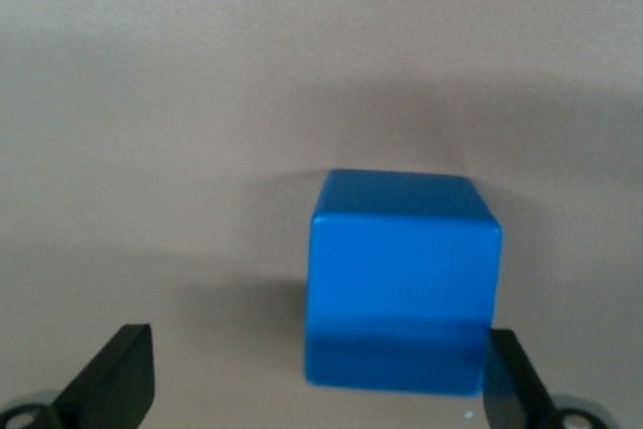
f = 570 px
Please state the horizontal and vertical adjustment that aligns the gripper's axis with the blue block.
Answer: right 2.2cm, up 3.4cm
